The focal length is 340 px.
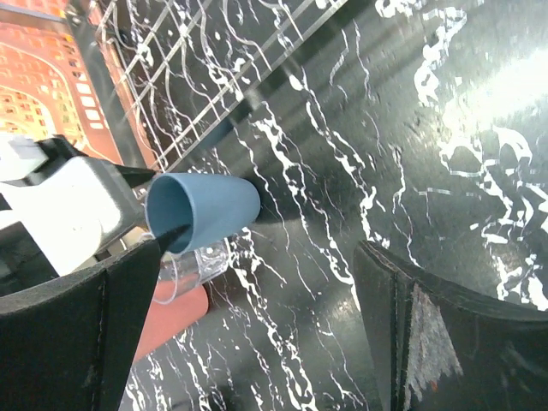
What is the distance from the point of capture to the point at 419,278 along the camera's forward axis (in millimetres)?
96

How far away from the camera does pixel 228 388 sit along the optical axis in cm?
47.8

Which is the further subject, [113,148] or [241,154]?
[113,148]

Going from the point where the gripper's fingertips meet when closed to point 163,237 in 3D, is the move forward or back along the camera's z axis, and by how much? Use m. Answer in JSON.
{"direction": "forward", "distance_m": 0.131}

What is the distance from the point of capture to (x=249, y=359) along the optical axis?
43.9 cm

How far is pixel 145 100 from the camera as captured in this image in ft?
1.60

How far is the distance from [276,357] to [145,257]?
0.32m

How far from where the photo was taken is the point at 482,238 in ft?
0.83

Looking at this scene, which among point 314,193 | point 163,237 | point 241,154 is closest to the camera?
point 163,237

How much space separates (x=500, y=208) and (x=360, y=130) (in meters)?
0.12

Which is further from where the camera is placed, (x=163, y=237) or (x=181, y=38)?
(x=181, y=38)

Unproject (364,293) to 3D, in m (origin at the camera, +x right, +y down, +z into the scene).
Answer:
(0.036, 0.034, 0.134)

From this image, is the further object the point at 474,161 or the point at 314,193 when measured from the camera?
the point at 314,193

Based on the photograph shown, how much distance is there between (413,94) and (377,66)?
4.0 centimetres

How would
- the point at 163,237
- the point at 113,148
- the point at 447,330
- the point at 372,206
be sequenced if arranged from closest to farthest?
the point at 447,330, the point at 163,237, the point at 372,206, the point at 113,148

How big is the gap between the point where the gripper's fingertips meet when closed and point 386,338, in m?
0.07

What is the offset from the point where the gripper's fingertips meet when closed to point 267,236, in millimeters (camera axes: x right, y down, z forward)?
(0, 15, 236)

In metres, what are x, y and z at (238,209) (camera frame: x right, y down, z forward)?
(-0.037, 0.001, 0.342)

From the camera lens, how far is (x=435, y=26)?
0.813 feet

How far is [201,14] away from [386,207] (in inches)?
12.17

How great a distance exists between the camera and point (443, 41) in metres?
0.25

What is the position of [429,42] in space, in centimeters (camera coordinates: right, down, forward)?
(11.7, -12.6, 25.2)

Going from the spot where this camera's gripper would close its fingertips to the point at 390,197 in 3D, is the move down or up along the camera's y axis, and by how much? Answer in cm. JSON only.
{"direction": "up", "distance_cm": 2.6}

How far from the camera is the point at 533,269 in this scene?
0.24 metres

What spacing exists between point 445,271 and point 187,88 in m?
0.36

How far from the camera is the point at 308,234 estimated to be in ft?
1.15

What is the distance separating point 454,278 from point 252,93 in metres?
0.27
